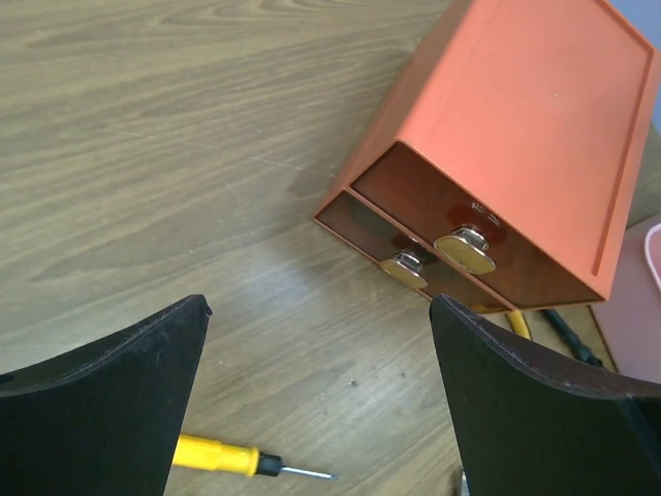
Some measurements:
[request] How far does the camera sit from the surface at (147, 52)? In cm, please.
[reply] 32.0 centimetres
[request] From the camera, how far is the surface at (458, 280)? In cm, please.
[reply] 31.1 centimetres
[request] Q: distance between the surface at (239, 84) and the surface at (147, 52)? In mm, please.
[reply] 74 millimetres
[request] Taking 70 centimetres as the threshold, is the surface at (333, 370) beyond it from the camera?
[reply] nope
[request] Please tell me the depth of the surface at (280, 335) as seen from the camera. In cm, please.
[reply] 31.2 centimetres
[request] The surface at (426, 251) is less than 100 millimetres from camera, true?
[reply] nope
